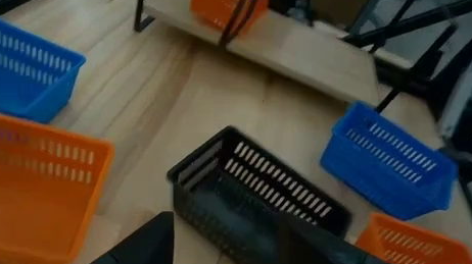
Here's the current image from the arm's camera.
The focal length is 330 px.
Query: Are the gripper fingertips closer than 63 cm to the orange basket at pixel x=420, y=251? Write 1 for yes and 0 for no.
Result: 1
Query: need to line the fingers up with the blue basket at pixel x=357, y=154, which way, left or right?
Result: right
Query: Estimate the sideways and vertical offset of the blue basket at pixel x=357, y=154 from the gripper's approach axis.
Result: 18.1 cm right, then 6.1 cm down
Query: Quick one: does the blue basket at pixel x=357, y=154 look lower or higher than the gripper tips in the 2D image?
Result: higher
